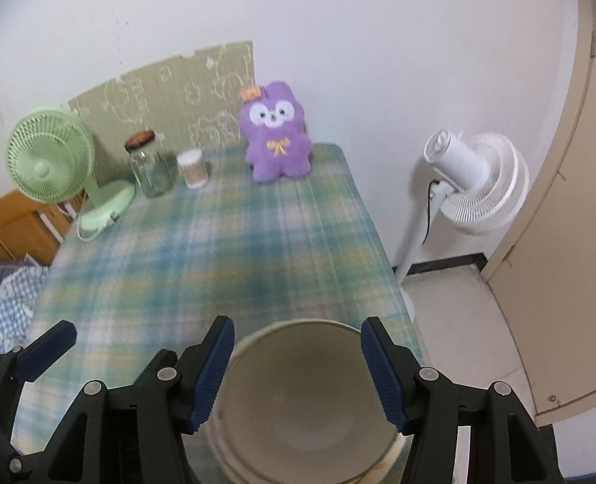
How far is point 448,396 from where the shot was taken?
2.32 inches

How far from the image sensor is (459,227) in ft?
1.906

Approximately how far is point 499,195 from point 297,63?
0.533m

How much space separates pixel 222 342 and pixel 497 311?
55.51 inches

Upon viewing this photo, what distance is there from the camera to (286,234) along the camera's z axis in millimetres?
432

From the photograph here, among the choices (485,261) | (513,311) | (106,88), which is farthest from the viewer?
(485,261)

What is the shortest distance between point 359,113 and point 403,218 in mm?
438

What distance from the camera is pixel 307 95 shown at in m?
0.549

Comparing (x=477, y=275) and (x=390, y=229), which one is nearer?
(x=390, y=229)

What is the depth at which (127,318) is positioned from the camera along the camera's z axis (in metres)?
0.336

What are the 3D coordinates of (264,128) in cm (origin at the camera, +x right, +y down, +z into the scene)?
(-6.4, -22.3, 48.5)

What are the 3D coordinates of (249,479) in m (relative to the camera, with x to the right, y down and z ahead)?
(-0.042, 0.203, 0.156)

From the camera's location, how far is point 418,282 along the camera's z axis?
46.08 inches

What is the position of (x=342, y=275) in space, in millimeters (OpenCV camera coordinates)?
(64, 48, 373)

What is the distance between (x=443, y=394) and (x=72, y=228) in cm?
75.8

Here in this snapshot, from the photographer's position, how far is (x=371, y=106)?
580mm

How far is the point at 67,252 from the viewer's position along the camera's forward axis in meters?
0.440

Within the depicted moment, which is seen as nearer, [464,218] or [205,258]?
[205,258]

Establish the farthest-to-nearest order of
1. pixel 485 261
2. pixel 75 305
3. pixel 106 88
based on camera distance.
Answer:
pixel 485 261 > pixel 106 88 > pixel 75 305

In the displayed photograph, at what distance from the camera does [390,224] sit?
906 millimetres

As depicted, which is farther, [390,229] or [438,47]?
[390,229]

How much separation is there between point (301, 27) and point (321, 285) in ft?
1.691

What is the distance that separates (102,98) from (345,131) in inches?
24.44
